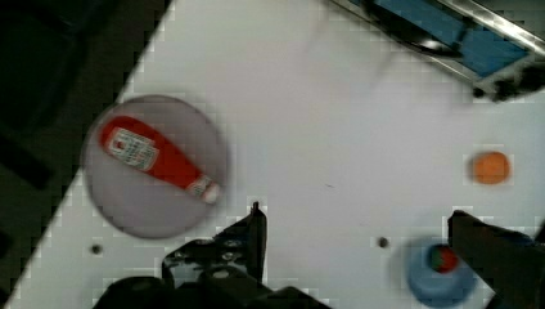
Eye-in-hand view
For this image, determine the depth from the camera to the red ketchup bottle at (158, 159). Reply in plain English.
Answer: The z-distance from the camera to the red ketchup bottle at (158, 159) is 23.1 inches.
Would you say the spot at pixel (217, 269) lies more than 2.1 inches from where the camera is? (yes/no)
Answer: Yes.
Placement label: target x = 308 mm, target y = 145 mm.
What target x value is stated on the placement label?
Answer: 308 mm
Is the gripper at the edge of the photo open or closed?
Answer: Open
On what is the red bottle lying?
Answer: A round grey plate
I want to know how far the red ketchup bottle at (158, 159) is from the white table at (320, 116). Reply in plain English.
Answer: The white table at (320, 116) lies at a distance from the red ketchup bottle at (158, 159) of about 10.4 inches.
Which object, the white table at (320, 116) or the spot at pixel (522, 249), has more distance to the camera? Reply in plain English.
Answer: Depth comparison of the white table at (320, 116) and the spot at pixel (522, 249): the farther is the white table at (320, 116).
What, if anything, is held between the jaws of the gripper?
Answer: Nothing
